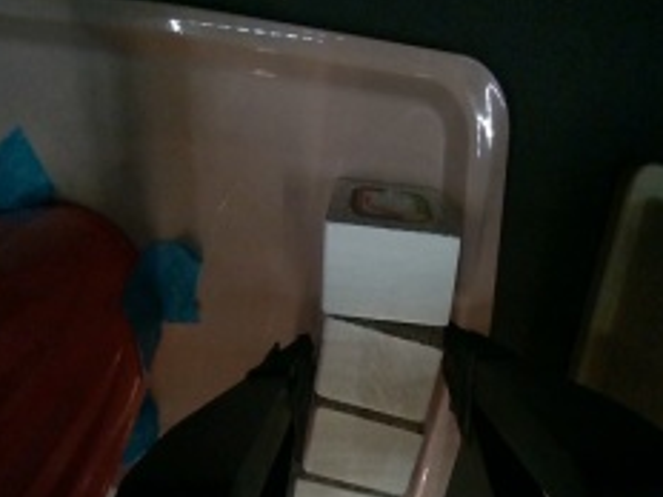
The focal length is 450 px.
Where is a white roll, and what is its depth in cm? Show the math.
Location: (390, 269)
Endpoints: (327, 247), (455, 258)
Apparent size = √((455 − 327)² + (258 − 247)²) = 128 px
Actual size ≈ 3.5 cm
Distance = focal length × actual size / apparent size = 450 × 3.5 / 128 = 12.3 cm
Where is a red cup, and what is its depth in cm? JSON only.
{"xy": [44, 389], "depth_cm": 10.4}
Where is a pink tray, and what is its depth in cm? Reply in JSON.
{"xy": [478, 132], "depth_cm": 14.3}
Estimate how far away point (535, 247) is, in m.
0.16
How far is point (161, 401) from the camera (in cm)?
18.6
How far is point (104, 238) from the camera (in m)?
0.15
